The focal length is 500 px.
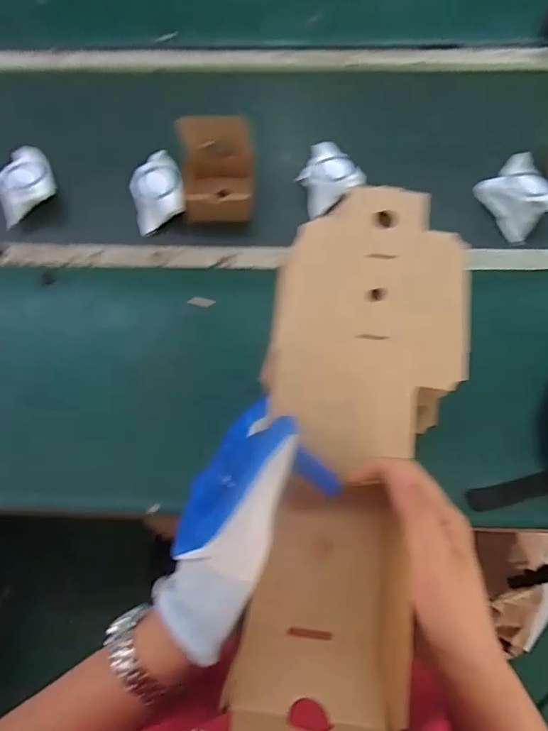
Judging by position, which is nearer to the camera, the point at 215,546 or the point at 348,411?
the point at 215,546

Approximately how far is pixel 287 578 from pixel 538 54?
3.426ft

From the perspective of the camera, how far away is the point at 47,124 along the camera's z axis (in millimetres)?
961

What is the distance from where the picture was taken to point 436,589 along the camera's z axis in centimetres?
29.4

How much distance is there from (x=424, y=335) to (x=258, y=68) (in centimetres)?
72.5

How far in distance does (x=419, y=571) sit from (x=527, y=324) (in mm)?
544

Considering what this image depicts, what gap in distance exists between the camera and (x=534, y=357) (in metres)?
0.725

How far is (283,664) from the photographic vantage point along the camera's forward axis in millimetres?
330

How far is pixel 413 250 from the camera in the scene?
0.572 metres

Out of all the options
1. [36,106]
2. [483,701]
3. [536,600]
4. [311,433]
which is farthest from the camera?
[536,600]

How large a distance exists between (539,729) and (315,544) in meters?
0.161

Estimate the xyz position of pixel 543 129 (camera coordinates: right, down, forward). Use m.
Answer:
(0.563, -0.493, 1.051)

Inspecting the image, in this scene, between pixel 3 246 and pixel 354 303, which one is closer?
pixel 354 303

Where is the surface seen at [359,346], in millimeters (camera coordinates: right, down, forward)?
(89, -20, 525)

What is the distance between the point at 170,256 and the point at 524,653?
1149 mm

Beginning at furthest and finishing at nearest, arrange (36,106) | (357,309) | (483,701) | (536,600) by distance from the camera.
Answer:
(536,600)
(36,106)
(357,309)
(483,701)

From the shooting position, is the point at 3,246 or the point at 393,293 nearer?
the point at 393,293

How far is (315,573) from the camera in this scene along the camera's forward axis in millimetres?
350

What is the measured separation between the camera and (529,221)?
0.718 m

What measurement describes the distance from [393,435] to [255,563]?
22.4 cm

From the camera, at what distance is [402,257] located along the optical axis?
568 mm

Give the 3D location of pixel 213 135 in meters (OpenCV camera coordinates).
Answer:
(-0.087, -0.329, 0.717)

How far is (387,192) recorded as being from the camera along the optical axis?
0.612 m
